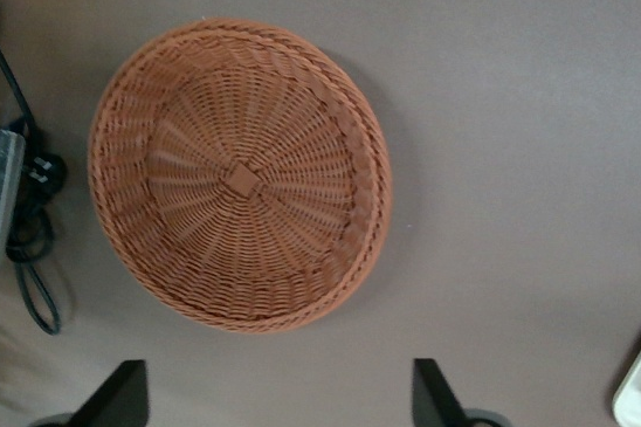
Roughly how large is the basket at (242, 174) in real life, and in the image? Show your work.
Actual size ≈ 28.8 cm
Edges: (127, 62), (354, 289)
Size in the image = √((354 - 127)² + (289 - 62)²) = 321 px
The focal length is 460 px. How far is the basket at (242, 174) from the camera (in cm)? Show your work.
Depth = focal length × actual size / size in the image = 460 × 28.8 / 321 = 41.3 cm
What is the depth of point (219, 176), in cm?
45.9
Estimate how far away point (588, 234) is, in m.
0.42
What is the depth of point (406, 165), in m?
0.43
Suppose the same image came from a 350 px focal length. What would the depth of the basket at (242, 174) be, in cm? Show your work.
Depth = focal length × actual size / size in the image = 350 × 28.8 / 321 = 31.4 cm
